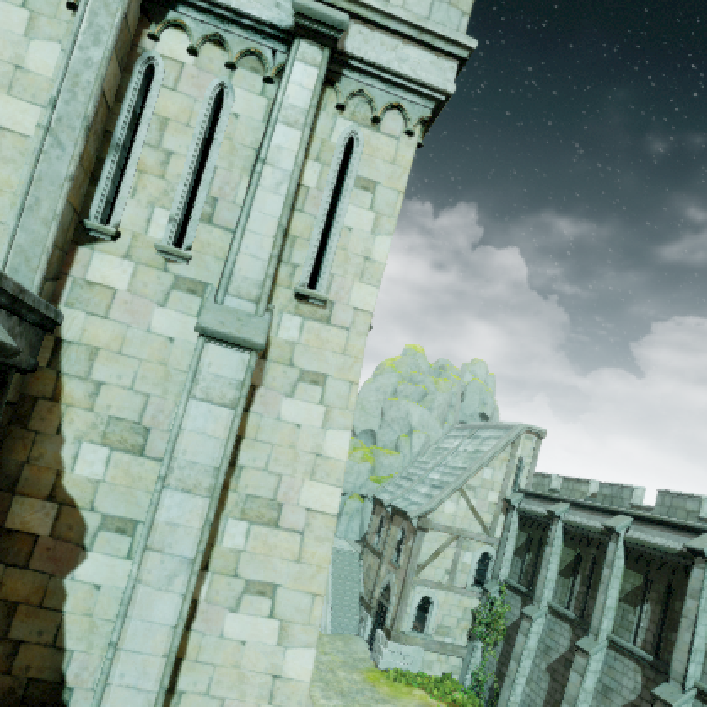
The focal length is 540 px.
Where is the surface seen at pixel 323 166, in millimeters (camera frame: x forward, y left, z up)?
(8037, 460, 2613)

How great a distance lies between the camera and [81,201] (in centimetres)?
718

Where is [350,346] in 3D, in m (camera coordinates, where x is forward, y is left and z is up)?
(7.74, 0.07, 0.06)

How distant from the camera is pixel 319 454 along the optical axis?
730cm

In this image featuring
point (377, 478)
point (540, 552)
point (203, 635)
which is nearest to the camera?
point (203, 635)

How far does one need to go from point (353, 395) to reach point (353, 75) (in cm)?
459

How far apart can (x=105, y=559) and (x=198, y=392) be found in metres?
2.40

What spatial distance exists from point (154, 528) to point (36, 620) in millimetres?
1852

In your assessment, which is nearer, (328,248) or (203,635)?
(203,635)

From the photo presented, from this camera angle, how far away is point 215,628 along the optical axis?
6.50m

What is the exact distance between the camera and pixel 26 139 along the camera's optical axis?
718 centimetres

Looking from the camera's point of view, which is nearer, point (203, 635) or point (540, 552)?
point (203, 635)

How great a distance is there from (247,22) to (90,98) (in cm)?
247

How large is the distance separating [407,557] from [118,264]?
75.8ft

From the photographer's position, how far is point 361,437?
45.3 meters

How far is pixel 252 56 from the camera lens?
26.4ft

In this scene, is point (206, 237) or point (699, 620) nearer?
point (206, 237)

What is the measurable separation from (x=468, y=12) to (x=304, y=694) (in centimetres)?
987

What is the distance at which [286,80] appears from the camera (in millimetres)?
7711

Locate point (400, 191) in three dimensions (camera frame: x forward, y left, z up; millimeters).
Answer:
(8253, -663, 2309)

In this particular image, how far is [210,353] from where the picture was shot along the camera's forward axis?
676cm

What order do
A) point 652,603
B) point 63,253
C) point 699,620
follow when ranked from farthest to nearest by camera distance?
1. point 652,603
2. point 699,620
3. point 63,253

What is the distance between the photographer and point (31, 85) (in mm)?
7289
